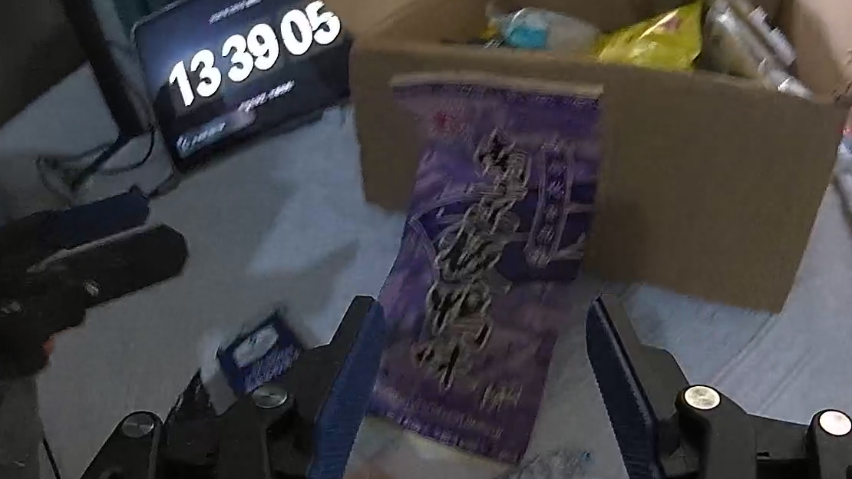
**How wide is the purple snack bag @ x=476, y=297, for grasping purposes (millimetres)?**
That'd be about 93 millimetres.

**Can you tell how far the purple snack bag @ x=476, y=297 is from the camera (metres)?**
0.223 metres from the camera.

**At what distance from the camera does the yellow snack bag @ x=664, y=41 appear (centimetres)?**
I'd say 26.8 centimetres.

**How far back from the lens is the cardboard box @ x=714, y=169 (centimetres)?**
Roughly 19.7 centimetres from the viewpoint.

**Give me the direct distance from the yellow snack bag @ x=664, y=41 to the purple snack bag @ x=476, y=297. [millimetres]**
Roughly 187 millimetres.

